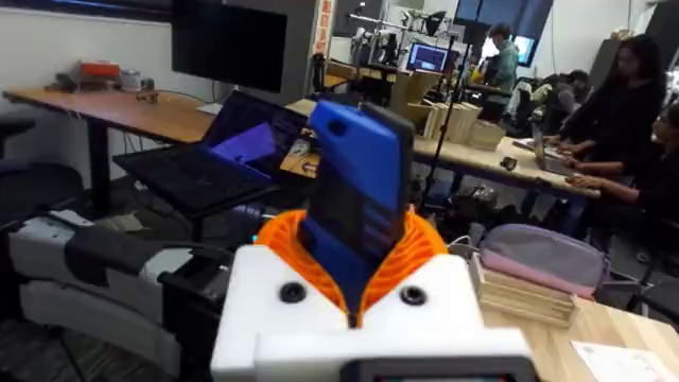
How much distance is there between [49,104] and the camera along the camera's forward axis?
1.514 meters

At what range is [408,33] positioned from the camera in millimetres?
4337

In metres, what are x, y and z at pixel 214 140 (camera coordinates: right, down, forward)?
(-0.356, -0.124, 1.073)

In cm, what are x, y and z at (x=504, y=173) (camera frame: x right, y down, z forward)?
(63.1, -4.7, 152.3)

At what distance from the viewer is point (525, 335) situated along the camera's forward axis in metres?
0.720

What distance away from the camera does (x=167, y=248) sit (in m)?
0.368

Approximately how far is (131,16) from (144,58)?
0.224 metres

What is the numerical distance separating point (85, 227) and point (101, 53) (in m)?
1.894

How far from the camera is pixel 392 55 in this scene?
3.972 metres

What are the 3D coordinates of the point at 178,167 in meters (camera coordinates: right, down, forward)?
(-0.400, -0.044, 0.943)

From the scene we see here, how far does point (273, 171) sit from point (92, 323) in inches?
24.84

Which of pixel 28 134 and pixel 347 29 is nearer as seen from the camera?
pixel 28 134

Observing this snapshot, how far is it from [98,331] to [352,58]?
407.7cm

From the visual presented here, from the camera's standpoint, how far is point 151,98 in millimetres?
1786

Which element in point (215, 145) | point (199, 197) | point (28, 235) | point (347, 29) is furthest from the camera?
point (347, 29)

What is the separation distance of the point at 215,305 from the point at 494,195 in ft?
6.437

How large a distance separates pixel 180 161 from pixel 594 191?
1487 mm

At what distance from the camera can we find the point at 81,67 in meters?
1.748

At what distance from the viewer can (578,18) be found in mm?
4796

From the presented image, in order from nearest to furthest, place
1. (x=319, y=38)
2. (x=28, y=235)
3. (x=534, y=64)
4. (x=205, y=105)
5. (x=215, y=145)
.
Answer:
(x=28, y=235)
(x=215, y=145)
(x=205, y=105)
(x=319, y=38)
(x=534, y=64)

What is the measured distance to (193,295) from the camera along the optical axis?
12.84 inches

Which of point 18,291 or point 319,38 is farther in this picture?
point 319,38

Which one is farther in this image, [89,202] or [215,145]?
[89,202]
